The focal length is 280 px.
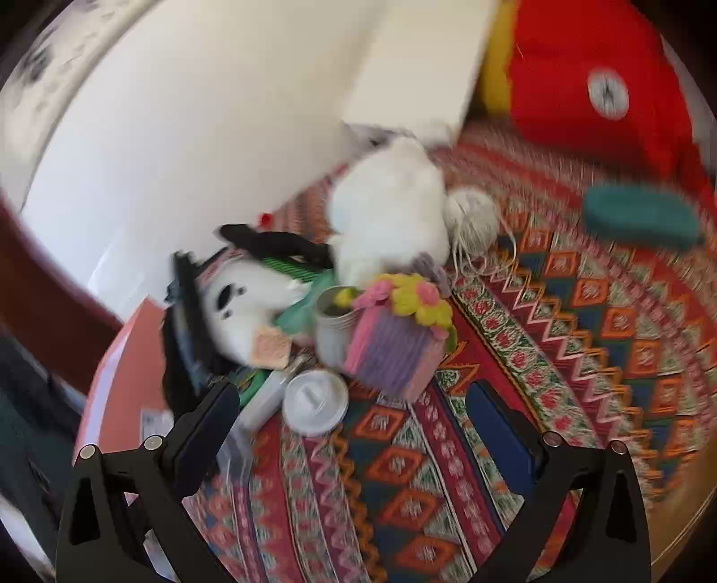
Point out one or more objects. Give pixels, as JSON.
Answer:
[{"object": "white-black plush", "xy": [250, 309]}, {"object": "white board", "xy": [421, 67]}, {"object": "red cushion", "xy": [591, 90]}, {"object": "fluffy white plush", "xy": [390, 215]}, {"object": "white lid", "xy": [315, 401]}, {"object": "grey jar", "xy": [334, 325]}]

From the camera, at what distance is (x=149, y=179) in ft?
2.050

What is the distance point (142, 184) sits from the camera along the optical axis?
2.056ft

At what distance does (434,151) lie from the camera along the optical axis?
1.536ft

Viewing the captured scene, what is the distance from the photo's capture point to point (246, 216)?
795 mm

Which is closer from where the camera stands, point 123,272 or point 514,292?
point 514,292

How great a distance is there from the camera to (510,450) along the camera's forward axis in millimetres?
66

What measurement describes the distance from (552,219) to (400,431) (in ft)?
0.931

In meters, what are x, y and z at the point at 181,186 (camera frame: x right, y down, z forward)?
(-0.526, -0.362, 0.675)

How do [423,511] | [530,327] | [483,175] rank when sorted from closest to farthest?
1. [423,511]
2. [530,327]
3. [483,175]

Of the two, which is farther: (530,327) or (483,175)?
(483,175)

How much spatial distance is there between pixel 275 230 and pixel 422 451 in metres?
0.548

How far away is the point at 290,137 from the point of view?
659mm

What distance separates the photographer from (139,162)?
22.65 inches

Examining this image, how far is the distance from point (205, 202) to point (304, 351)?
70.2 centimetres

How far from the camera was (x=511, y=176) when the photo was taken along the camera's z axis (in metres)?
0.321

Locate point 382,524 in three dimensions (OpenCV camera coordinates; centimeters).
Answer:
(2.3, 16.6, 15.9)

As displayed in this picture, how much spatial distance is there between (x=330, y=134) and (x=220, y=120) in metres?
0.324
